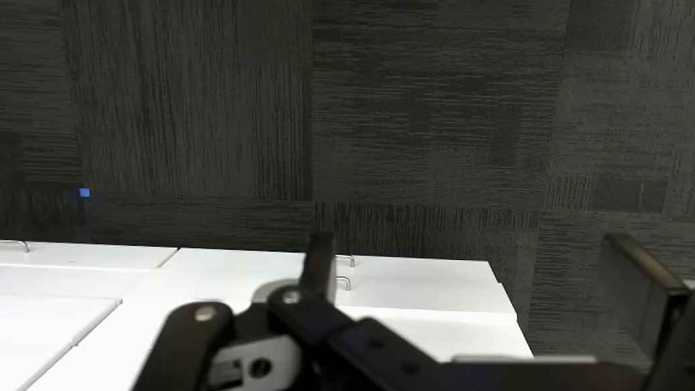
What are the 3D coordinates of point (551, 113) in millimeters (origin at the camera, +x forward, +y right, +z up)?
(1173, 500, 202)

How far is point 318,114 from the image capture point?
3.999ft

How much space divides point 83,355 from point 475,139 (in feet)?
3.056

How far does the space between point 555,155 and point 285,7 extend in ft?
2.455

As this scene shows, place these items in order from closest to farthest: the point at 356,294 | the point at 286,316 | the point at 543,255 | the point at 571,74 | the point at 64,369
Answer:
the point at 286,316 < the point at 64,369 < the point at 356,294 < the point at 571,74 < the point at 543,255

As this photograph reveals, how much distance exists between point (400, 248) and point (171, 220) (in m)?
0.615

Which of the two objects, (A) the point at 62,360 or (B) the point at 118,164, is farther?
(B) the point at 118,164

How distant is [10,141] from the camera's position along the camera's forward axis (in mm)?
1302

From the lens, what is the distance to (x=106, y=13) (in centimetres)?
119.1

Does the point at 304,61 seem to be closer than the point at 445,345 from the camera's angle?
No

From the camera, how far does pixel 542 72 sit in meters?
1.149

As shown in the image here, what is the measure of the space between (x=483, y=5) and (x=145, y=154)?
0.908 meters

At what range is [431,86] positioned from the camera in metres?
1.178

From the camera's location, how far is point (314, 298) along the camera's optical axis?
11.6 cm

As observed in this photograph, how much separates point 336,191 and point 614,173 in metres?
0.712

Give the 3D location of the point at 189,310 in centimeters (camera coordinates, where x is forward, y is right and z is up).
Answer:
(10.8, -3.4, -2.5)

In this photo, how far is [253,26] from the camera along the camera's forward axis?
1171mm

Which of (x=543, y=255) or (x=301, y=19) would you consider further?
(x=543, y=255)

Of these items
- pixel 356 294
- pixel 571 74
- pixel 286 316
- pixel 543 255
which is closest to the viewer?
pixel 286 316

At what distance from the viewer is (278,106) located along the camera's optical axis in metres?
1.221

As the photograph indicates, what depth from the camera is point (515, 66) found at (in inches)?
45.22

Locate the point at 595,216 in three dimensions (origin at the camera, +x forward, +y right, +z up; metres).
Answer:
(1.241, 0.650, -0.055)

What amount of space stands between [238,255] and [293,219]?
175mm
